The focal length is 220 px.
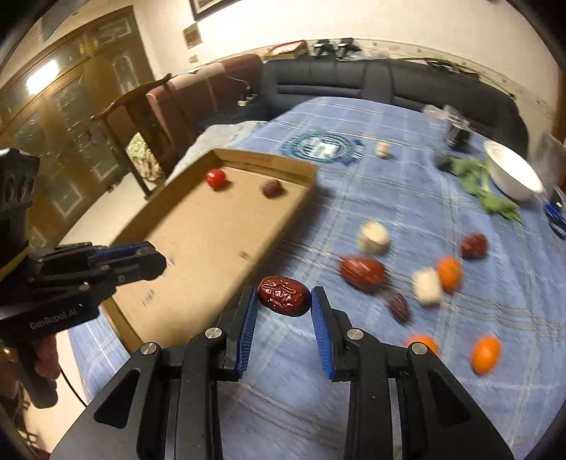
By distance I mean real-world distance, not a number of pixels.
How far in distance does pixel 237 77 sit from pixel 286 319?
1.698 metres

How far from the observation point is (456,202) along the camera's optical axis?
0.768 ft

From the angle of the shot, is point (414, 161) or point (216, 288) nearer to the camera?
point (216, 288)

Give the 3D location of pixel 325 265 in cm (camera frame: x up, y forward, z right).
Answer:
(-3.0, 21.8, 4.6)

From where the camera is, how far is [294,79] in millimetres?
1172

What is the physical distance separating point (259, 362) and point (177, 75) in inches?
62.47

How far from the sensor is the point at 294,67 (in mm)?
1121

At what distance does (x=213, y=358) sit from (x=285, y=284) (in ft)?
0.197

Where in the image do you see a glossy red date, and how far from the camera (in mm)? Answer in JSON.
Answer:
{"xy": [282, 295], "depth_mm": 110}

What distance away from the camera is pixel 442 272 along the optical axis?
16.6 cm

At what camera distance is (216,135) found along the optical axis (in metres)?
0.943

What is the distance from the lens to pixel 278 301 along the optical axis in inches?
4.32

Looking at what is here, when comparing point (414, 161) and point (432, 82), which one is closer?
point (414, 161)

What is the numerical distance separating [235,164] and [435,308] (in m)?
0.347

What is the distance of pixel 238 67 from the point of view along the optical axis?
1263 mm

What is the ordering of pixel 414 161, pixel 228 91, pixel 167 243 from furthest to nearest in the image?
1. pixel 228 91
2. pixel 414 161
3. pixel 167 243

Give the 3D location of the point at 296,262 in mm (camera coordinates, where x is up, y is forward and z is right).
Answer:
(-27, 226, 16)

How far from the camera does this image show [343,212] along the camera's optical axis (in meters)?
0.260
